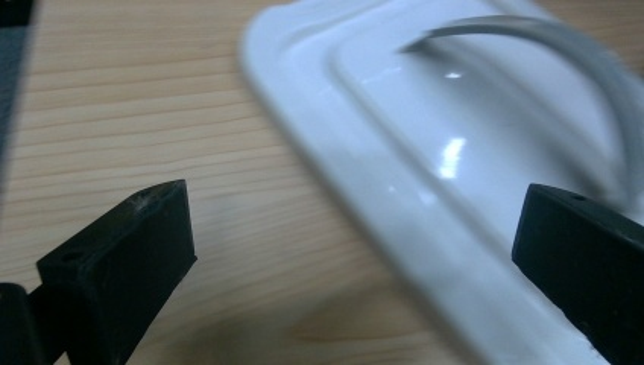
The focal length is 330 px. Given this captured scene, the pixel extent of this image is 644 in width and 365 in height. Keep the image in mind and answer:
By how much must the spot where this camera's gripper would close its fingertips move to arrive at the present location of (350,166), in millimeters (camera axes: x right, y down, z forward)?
(2, -14, 25)

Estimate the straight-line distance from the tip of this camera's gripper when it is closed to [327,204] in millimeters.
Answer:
29

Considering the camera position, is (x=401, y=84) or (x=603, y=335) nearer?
(x=603, y=335)

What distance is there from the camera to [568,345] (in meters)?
0.120

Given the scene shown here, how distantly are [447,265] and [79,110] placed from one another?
0.570 feet

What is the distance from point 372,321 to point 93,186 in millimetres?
124

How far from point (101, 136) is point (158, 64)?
4.6 cm

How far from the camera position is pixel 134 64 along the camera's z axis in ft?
0.537

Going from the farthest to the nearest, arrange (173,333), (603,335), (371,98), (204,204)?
(371,98) > (204,204) > (173,333) > (603,335)

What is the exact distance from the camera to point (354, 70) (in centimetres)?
16.5

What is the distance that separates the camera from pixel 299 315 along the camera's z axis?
121 mm

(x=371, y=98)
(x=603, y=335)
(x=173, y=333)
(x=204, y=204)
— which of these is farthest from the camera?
(x=371, y=98)

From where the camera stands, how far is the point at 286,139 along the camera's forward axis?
0.502 ft

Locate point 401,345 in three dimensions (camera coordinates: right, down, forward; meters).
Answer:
(0.029, 0.059, 0.119)

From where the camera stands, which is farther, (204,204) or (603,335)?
(204,204)

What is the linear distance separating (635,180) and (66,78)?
272mm

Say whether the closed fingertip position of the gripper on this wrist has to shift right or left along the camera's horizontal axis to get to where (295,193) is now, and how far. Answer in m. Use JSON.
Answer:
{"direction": "left", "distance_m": 0.021}

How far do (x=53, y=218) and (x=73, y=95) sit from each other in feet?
0.200

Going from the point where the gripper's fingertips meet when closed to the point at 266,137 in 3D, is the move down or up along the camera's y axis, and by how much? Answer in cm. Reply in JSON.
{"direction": "up", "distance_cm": 2.8}

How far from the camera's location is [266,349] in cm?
11.5

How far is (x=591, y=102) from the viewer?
0.566 feet

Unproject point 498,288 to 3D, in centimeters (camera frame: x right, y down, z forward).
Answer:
(6.8, 4.1, 12.6)

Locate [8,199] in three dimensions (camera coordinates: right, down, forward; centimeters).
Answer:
(-12.3, 0.7, 12.8)

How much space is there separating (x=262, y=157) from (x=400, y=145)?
2.49 inches

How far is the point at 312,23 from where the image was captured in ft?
0.578

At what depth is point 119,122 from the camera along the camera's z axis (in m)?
0.149
